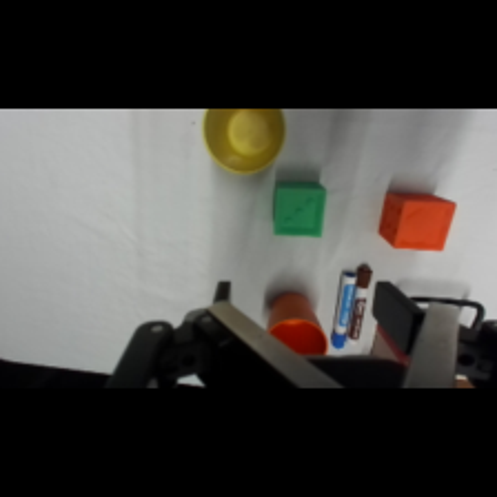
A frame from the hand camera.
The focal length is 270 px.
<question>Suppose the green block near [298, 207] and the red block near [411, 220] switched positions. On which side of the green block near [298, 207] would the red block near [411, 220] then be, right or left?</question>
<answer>Left</answer>
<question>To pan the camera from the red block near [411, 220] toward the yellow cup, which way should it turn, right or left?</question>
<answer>Left</answer>
